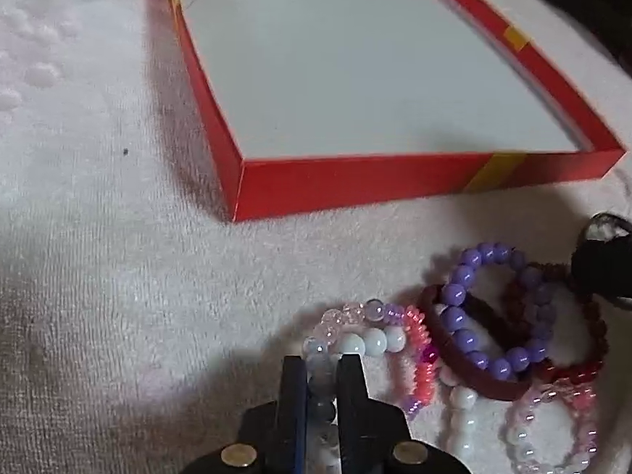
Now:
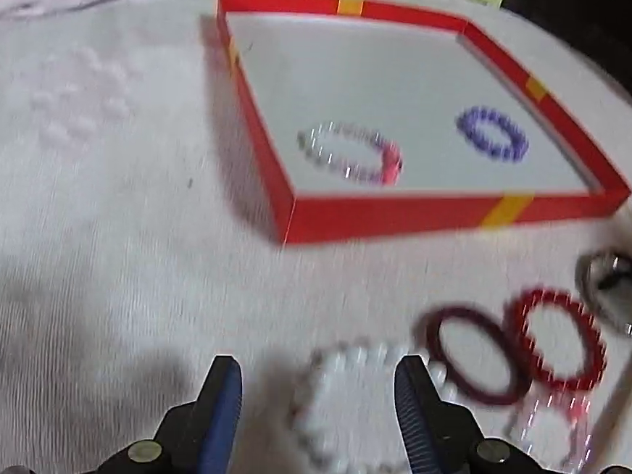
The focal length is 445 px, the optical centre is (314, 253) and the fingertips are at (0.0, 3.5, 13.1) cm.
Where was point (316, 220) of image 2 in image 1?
[271, 189]
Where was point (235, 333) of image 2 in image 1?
[178, 331]
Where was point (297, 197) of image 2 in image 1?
[246, 163]
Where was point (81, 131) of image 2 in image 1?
[5, 102]
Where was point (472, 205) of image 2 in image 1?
[455, 166]
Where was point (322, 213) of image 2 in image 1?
[279, 180]
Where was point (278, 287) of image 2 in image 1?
[229, 271]
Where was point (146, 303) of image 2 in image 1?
[72, 302]
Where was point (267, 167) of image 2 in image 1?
[213, 130]
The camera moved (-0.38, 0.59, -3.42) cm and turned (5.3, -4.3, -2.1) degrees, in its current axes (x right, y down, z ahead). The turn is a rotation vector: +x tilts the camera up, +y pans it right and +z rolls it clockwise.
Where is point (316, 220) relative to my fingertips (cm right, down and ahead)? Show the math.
In image 1: (271, 189)
Lens distortion: too large to triangulate
Estimated depth ≈ 19.4 cm
Right of the camera = (x - centre x) × depth / focal length = (316 - 314) × 19.4 / 445 = 0.1 cm
Down from the camera = (y - centre y) × depth / focal length = (220 - 253) × 19.4 / 445 = -1.4 cm
Offset = (right, down, depth) - fingertips = (0.1, -1.4, 19.4) - (0.0, 3.5, 13.1) = (0.1, -4.9, 6.3) cm
Would the fingertips close on that exact spot? no
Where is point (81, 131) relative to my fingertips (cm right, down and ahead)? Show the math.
In image 1: (5, 102)
Lens distortion: too large to triangulate
Estimated depth ≈ 22.7 cm
Right of the camera ≈ -13.6 cm
Down from the camera ≈ -7.1 cm
Offset = (right, down, depth) - fingertips = (-13.6, -7.1, 22.7) - (0.0, 3.5, 13.1) = (-13.6, -10.6, 9.6) cm
Would the fingertips close on that exact spot? no
